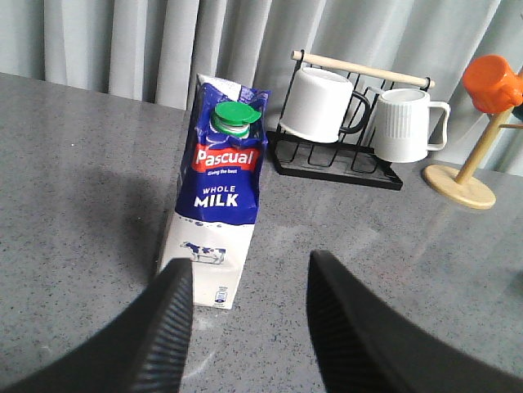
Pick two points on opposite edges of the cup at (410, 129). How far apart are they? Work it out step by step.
True size ~ 11.5 cm
Endpoints: (408, 162), (414, 89)
Apparent size = sqrt((414 - 408)**2 + (162 - 89)**2) = 73 px
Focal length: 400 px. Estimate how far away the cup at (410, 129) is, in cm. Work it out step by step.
Distance = focal length * true size / apparent size = 400 * 11.5 / 73 = 63.0 cm
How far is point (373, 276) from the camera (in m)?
0.487
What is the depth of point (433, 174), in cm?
78.0
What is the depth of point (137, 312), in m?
0.086
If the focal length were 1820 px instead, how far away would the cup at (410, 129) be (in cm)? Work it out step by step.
Distance = focal length * true size / apparent size = 1820 * 11.5 / 73 = 286.7 cm
